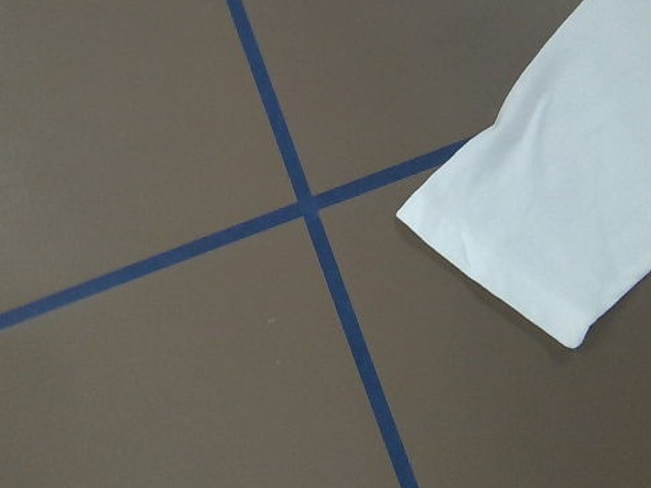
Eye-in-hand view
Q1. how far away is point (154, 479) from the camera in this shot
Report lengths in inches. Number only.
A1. 14.8

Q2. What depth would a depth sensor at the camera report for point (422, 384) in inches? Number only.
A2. 14.7

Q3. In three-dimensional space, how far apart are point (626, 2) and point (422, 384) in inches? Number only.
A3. 10.7

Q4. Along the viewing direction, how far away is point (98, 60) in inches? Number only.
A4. 16.2

